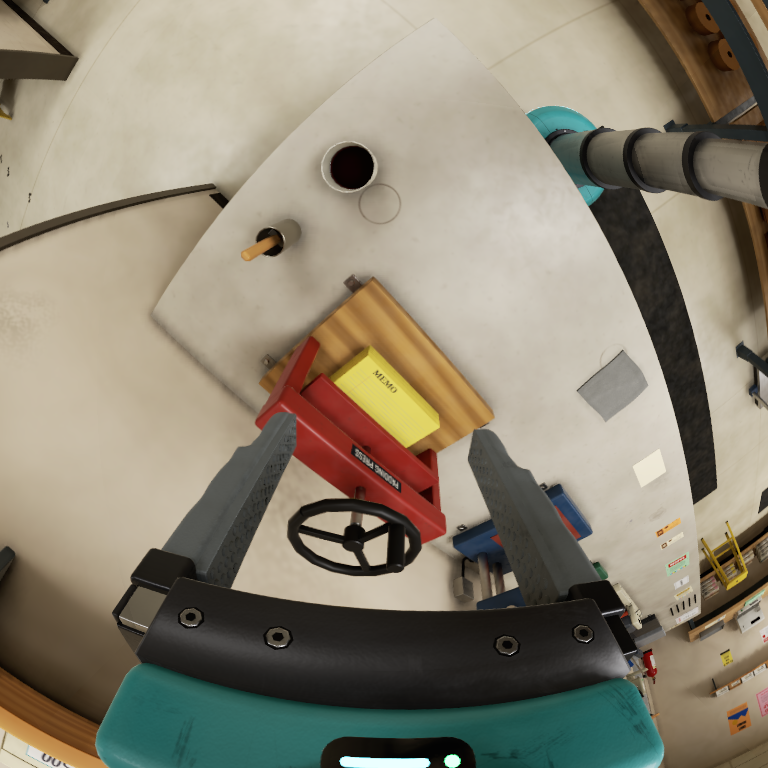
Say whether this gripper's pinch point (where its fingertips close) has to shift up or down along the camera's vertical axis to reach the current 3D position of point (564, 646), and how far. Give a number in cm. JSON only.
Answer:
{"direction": "down", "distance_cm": 2.0}

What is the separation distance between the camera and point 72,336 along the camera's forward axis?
52.2 cm

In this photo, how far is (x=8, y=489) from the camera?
308mm

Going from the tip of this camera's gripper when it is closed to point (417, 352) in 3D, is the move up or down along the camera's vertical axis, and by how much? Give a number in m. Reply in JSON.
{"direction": "up", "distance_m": 0.086}

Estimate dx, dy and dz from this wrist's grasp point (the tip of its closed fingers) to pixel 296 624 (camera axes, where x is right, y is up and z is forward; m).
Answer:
(-0.014, -0.014, -0.117)

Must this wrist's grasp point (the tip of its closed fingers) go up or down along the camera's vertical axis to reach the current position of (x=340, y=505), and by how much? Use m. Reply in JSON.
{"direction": "down", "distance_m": 0.126}

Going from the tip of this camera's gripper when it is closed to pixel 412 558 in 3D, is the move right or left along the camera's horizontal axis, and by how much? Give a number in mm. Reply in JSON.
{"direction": "right", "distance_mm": 42}

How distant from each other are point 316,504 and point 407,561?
0.17 meters

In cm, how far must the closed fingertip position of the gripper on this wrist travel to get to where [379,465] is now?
44.5

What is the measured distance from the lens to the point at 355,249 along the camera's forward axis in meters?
0.63

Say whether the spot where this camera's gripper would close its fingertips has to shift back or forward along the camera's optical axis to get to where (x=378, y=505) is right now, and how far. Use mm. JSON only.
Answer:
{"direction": "forward", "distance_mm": 274}

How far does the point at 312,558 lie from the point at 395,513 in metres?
0.18

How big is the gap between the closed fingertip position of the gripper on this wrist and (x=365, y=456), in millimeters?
425

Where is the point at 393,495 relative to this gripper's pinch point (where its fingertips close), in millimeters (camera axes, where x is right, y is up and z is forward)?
(16, -159, 417)

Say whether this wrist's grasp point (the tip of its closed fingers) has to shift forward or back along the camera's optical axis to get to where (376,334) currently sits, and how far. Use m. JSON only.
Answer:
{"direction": "forward", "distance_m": 0.520}

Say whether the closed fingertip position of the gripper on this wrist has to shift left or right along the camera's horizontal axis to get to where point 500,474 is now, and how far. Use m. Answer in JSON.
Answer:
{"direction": "right", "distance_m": 0.042}

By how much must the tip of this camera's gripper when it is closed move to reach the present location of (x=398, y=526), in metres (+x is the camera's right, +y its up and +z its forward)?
(0.018, -0.156, 0.275)

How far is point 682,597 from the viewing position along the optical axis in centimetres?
157.0

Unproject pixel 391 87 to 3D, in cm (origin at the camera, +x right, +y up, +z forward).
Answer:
(1.3, 49.5, 47.1)
